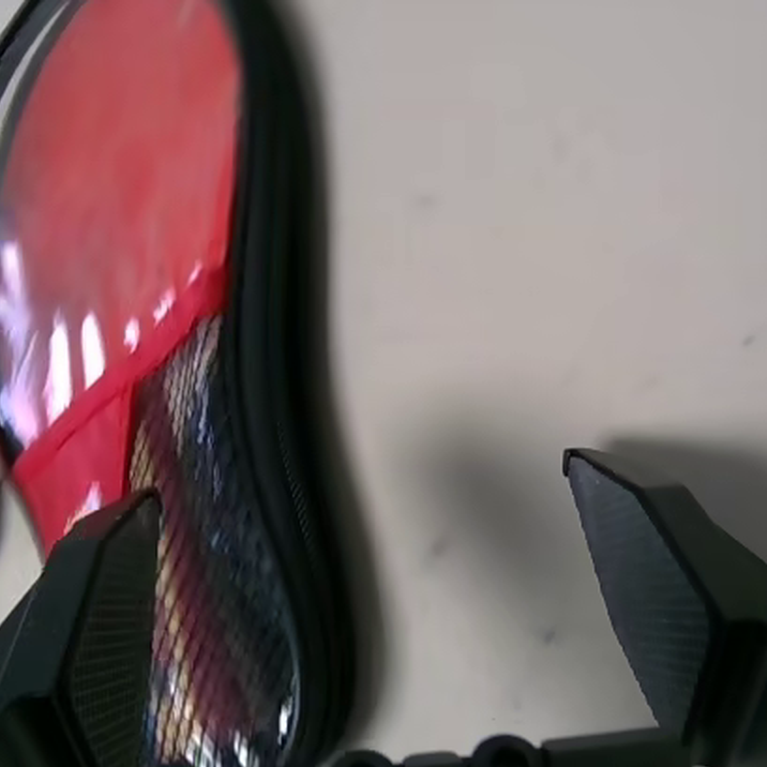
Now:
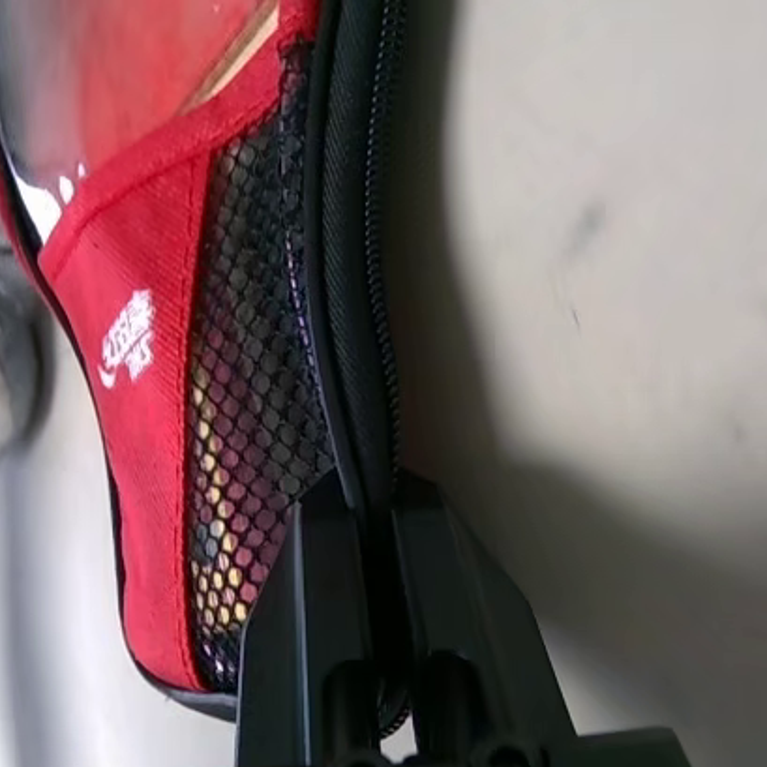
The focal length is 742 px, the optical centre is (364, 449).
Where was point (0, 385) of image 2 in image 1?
out of view
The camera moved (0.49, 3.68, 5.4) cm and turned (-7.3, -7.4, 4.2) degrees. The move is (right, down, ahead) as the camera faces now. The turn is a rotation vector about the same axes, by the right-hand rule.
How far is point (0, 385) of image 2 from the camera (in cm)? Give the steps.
Match in image 1: out of view, so can't triangulate
Depth by eye ≈ 26.6 cm
